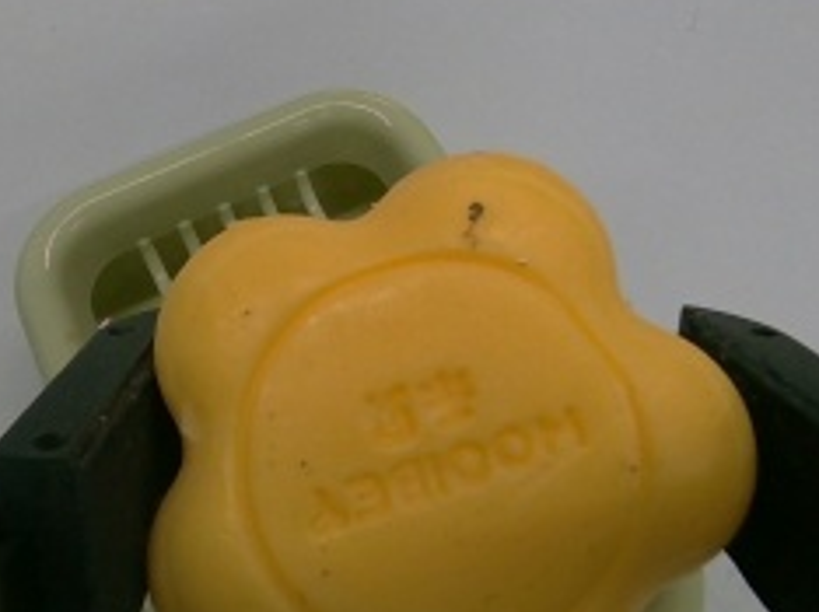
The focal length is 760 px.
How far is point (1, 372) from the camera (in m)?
0.162
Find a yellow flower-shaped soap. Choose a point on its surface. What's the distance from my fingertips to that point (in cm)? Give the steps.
Where the fingertips would meet: pixel (415, 365), depth ≈ 11.4 cm
Yellow flower-shaped soap: pixel (467, 473), depth ≈ 6.6 cm
Ahead = object depth − fingertip depth = 6.6 − 11.4 = -4.8 cm
Right of the fingertips ≈ 0.0 cm
Down from the fingertips ≈ 0.6 cm
Straight-line distance = √(ahead² + right² + down²) = √((-4.8)² + 0.0² + 0.6²) = 4.8 cm
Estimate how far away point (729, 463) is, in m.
0.071
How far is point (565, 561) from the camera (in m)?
0.066
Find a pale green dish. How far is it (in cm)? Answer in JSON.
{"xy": [320, 152], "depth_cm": 15.4}
